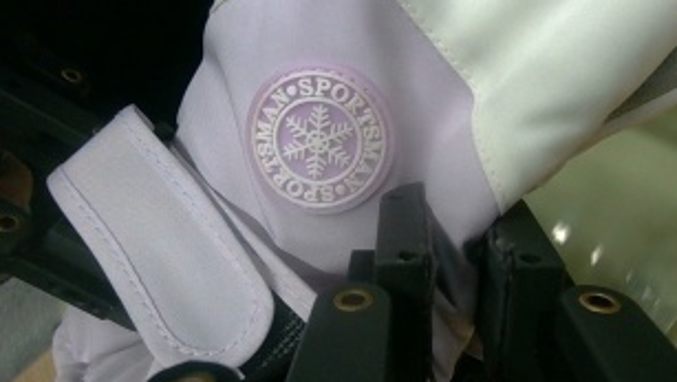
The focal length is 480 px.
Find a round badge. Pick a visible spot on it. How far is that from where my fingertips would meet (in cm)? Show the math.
Where the fingertips would meet: at (438, 233), depth: about 11.2 cm
Round badge: at (314, 140), depth: about 9.1 cm
Forward = object depth - fingertip depth = 9.1 - 11.2 = -2.1 cm
Right of the fingertips: about -2.5 cm
Down from the fingertips: about -1.9 cm
Straight-line distance = sqrt(forward^2 + right^2 + down^2) = sqrt((-2.1)^2 + (-2.5)^2 + (-1.9)^2) = 3.8 cm
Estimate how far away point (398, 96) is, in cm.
9.1
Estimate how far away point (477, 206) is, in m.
0.091
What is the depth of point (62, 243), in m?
0.118
